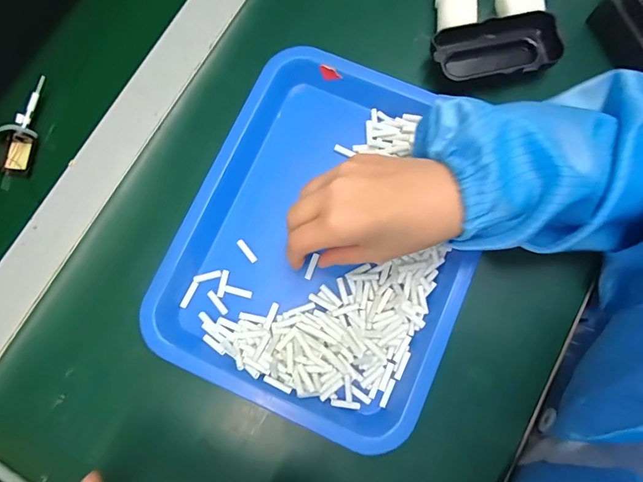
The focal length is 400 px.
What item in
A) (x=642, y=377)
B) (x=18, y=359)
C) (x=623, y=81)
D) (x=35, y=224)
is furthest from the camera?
(x=35, y=224)

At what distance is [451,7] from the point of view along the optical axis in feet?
1.210

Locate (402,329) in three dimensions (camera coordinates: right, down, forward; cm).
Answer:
(6.4, 7.0, 31.5)

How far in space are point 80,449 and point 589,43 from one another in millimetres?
580

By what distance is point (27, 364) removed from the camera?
0.316 m

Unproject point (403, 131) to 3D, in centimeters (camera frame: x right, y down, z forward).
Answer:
(7.1, -9.4, 34.3)

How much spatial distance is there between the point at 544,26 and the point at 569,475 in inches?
13.89

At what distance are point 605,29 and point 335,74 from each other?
25.5cm

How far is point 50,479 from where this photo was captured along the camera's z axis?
1.009ft

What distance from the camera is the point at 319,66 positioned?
345 mm

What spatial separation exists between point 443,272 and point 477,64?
203 millimetres

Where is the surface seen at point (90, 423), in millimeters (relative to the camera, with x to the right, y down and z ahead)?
(-188, 149, 323)

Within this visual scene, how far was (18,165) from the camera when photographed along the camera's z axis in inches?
14.28

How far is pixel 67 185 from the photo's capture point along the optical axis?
1.159ft

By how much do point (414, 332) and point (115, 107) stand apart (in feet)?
1.062

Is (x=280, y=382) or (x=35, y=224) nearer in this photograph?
(x=280, y=382)

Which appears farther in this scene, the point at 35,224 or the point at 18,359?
the point at 35,224

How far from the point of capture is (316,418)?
0.291 m

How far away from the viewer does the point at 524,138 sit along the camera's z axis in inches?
9.31

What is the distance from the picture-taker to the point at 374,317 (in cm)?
31.6

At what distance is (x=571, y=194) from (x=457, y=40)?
0.680 feet

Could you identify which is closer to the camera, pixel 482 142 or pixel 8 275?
pixel 482 142

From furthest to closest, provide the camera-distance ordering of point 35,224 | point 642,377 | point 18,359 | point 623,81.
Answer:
point 35,224 > point 18,359 > point 623,81 > point 642,377
